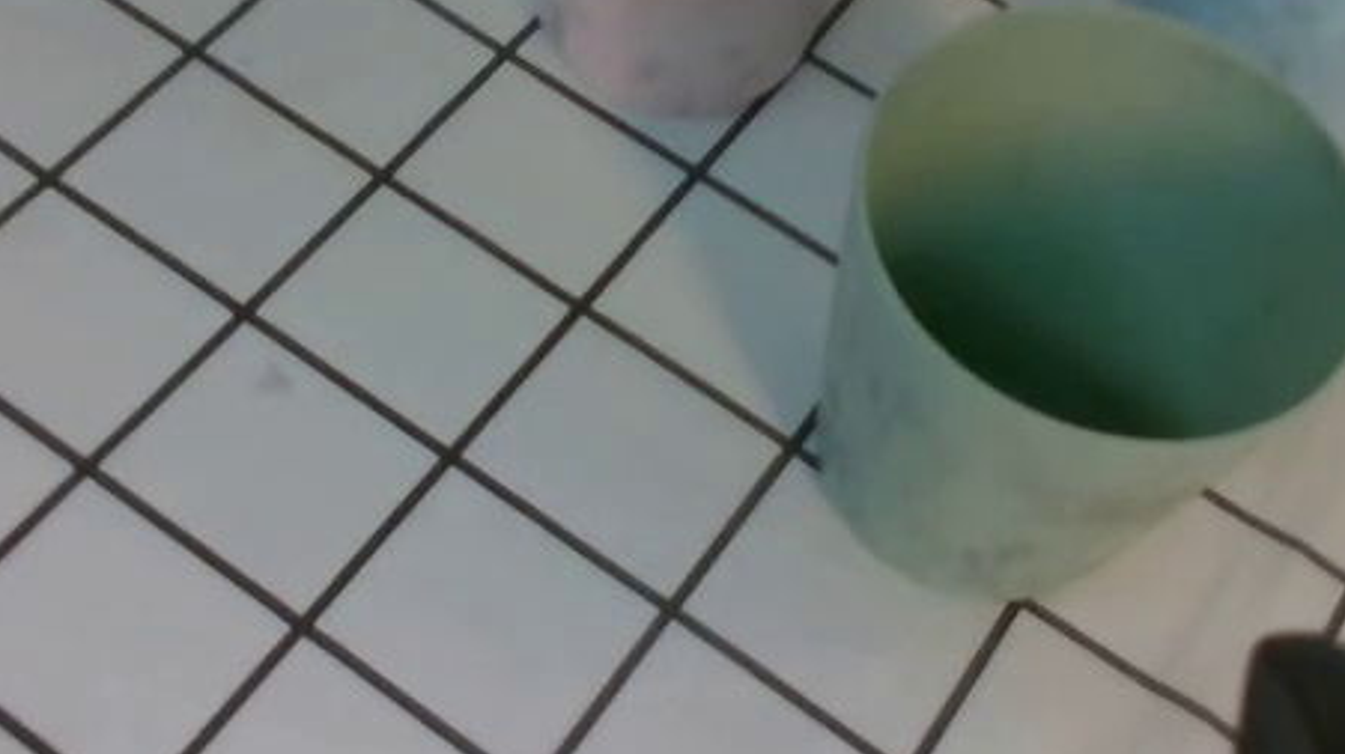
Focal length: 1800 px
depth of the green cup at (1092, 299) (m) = 0.32
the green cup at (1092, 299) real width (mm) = 96
